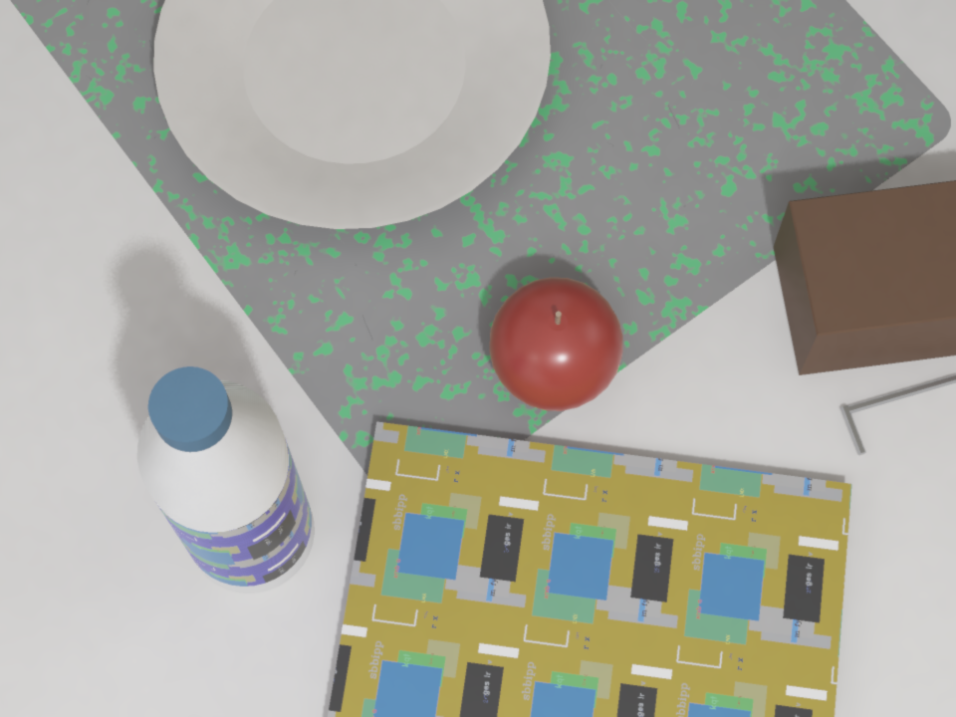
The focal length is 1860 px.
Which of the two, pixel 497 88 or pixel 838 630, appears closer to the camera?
pixel 838 630

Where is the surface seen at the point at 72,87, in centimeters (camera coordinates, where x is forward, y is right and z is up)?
(95.6, -20.9, 14.0)

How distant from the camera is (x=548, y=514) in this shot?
862 millimetres

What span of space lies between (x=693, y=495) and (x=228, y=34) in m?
0.338

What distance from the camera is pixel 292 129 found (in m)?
0.941

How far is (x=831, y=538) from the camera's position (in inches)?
33.73

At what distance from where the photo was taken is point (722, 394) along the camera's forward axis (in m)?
0.895

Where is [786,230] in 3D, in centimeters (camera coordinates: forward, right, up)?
(88.3, 14.7, 6.1)

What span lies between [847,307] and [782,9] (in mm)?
197

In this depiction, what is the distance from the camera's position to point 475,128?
0.932 meters

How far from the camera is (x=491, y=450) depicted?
2.865 feet

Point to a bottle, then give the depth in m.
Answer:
[225,480], 0.726 m

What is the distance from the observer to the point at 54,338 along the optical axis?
35.78 inches

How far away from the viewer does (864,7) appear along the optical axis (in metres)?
0.966

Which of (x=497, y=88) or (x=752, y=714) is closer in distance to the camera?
(x=752, y=714)

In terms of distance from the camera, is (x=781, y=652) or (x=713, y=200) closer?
(x=781, y=652)

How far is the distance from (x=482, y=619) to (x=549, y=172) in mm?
233

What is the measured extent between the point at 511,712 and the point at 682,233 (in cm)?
25.4
